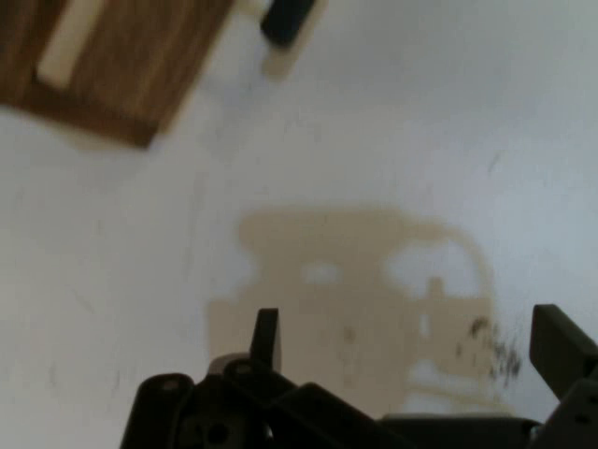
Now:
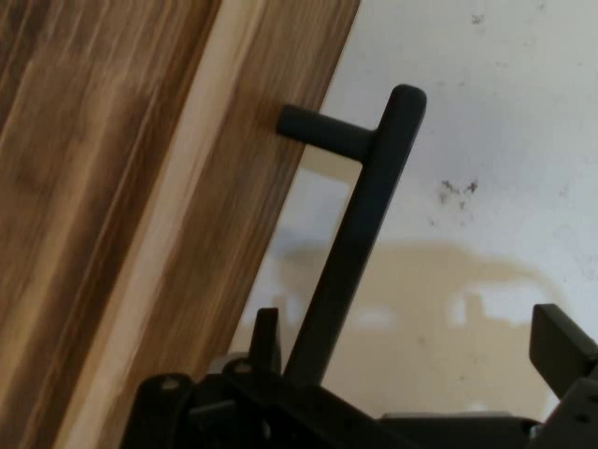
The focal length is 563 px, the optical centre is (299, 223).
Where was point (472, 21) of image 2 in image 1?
out of view
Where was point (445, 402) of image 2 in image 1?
[433, 37]
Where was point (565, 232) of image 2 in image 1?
out of view
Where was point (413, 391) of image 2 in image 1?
[408, 27]
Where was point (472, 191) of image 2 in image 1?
out of view
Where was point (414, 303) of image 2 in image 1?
out of view
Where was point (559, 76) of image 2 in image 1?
out of view
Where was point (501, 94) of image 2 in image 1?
out of view
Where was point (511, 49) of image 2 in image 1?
out of view
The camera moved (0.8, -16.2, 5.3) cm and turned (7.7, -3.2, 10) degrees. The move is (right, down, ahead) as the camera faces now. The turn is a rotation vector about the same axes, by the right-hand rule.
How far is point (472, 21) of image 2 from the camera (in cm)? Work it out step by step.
Same point in image 1: out of view, so can't triangulate
Estimated depth ≈ 29.7 cm
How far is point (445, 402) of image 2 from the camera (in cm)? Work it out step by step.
Same point in image 1: (433, 37)
Lens distortion: small
With the camera's turn undone = (433, 37) rotated by (-7.7, 3.2, -10) degrees = (434, 93)
Parallax in y = 93 - 402 = -309 px
Pixels from centre = 93 - 223 = -130 px
Depth = (focal length · move down - pixels from centre · move ahead) / parallax = (563 · (-16.2) - (-130) · 5.3) / (-309) = (-9120.6 - (-689)) / (-309) = -8431.6 / (-309) = 27.3 cm
